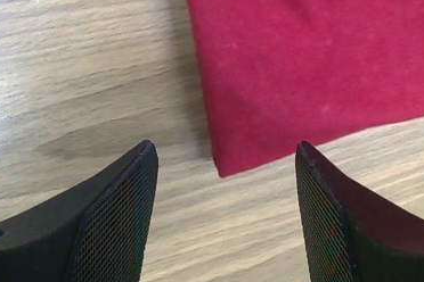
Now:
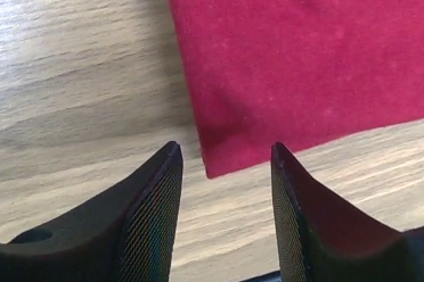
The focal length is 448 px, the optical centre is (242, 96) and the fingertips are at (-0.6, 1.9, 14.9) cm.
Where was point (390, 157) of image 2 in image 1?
[396, 169]
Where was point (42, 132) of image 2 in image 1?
[89, 142]
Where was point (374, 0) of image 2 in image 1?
[357, 12]
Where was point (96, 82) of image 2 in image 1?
[137, 96]
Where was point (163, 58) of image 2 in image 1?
[195, 74]
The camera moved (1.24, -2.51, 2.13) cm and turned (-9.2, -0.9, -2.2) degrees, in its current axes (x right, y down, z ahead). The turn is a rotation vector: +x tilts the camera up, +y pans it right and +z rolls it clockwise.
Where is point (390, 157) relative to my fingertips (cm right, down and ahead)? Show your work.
Match in image 1: (396, 169)
Lens distortion: small
With the camera's turn undone = (396, 169) rotated by (9.2, 0.9, 2.2) degrees = (400, 103)
Parallax in y = 103 - 157 = -54 px
Pixels from centre = 103 - 96 = 7 px
Depth = (focal length * move down - pixels from centre * move ahead) / parallax = (448 * (-2.51) - 7 * 2.13) / (-54) = (-1124.48 - 14.91) / (-54) = -1139.39 / (-54) = 21.1 cm
Right of the camera = (x - centre x) * depth / focal length = (390 - 242) * 21.1 / 448 = 7.0 cm
Down from the camera = (y - centre y) * depth / focal length = (157 - 96) * 21.1 / 448 = 2.9 cm
Offset = (right, down, depth) - fingertips = (7.0, 2.9, 21.1) - (-0.6, 1.9, 14.9) = (7.6, 1.0, 6.2) cm
Is that point where the fingertips would close? no
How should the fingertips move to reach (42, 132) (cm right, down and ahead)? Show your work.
Match in image 1: (89, 142)
Lens distortion: small
With the camera's turn undone = (89, 142) rotated by (9.2, 0.9, 2.2) degrees = (97, 64)
Parallax in y = 64 - 132 = -68 px
Pixels from centre = 64 - 96 = -32 px
Depth = (focal length * move down - pixels from centre * move ahead) / parallax = (448 * (-2.51) - (-32) * 2.13) / (-68) = (-1124.48 - (-68.16)) / (-68) = -1056.32 / (-68) = 15.5 cm
Right of the camera = (x - centre x) * depth / focal length = (42 - 242) * 15.5 / 448 = -6.9 cm
Down from the camera = (y - centre y) * depth / focal length = (132 - 96) * 15.5 / 448 = 1.2 cm
Offset = (right, down, depth) - fingertips = (-6.9, 1.2, 15.5) - (-0.6, 1.9, 14.9) = (-6.3, -0.7, 0.6) cm
Is that point where the fingertips would close? no
